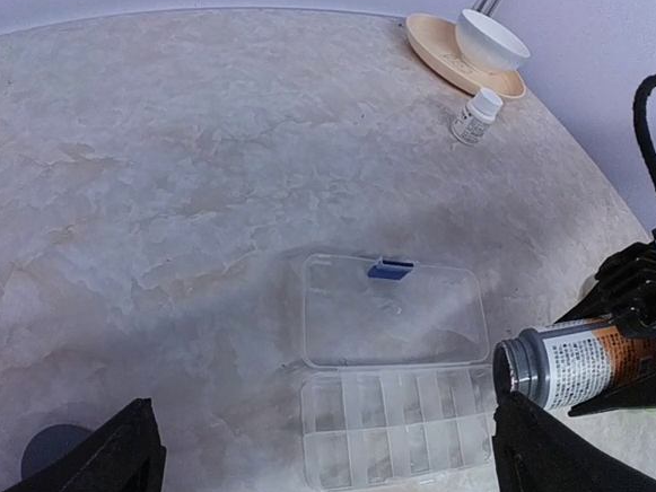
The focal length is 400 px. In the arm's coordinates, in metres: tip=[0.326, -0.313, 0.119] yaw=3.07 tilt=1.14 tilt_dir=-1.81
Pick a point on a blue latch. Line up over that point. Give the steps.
Blue latch: pixel (392, 271)
Where the gripper would land: (252, 453)
Gap right in the picture: about 0.082 m
Gap up in the picture: about 0.116 m
Picture right, in the arm's axes = (cos(yaw), sin(yaw)) = (cos(3.07), sin(3.07)) = (-0.997, 0.072)
Picture up, in the arm's axes = (-sin(yaw), cos(yaw)) = (-0.072, -0.997)
Move = gap right * picture right + gap up * picture up = 0.082 * (-0.997, 0.072) + 0.116 * (-0.072, -0.997) = (-0.090, -0.110) m
Goal = tip + move = (0.326, -0.313) + (-0.090, -0.110) = (0.236, -0.423) m
Length of the move = sqrt((-0.090)^2 + (-0.110)^2) = 0.142 m
Lined up to begin with (within 0.02 m)? 0.142 >= 0.02, so no
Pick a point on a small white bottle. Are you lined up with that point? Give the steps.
Small white bottle: pixel (477, 117)
Where the gripper would land: (252, 453)
Gap right in the picture: about 0.193 m
Gap up in the picture: about 0.299 m
Picture right, in the arm's axes = (cos(yaw), sin(yaw)) = (cos(3.07), sin(3.07)) = (-0.997, 0.072)
Picture up, in the arm's axes = (-sin(yaw), cos(yaw)) = (-0.072, -0.997)
Move = gap right * picture right + gap up * picture up = 0.193 * (-0.997, 0.072) + 0.299 * (-0.072, -0.997) = (-0.214, -0.284) m
Goal = tip + move = (0.326, -0.313) + (-0.214, -0.284) = (0.112, -0.597) m
Length of the move = sqrt((-0.214)^2 + (-0.284)^2) = 0.356 m
Lined up (within 0.02 m)? 0.356 >= 0.02, so no
